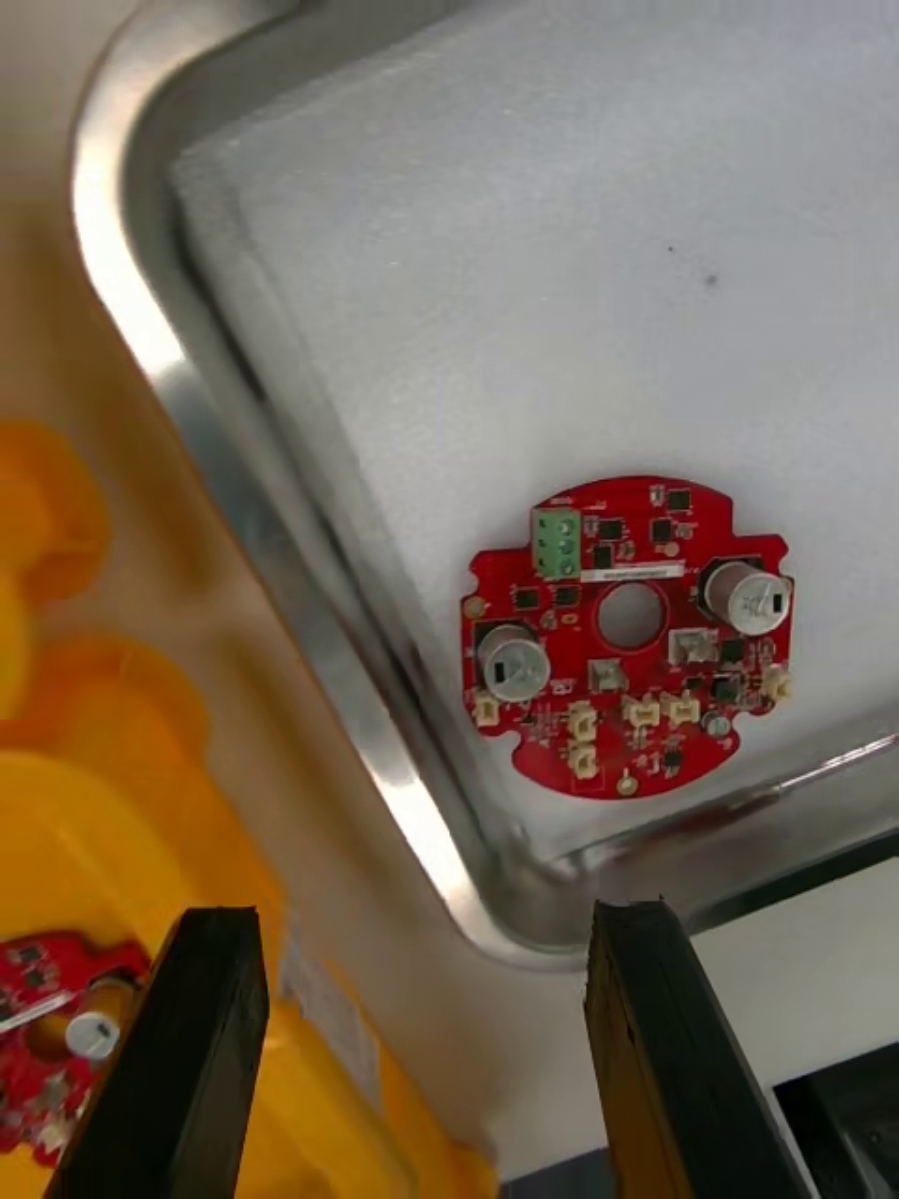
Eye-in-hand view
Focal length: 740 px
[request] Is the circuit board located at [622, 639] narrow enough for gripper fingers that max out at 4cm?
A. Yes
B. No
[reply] B
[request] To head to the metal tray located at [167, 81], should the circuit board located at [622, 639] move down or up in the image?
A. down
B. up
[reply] B
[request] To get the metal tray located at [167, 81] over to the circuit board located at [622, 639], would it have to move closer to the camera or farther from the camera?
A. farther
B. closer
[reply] A
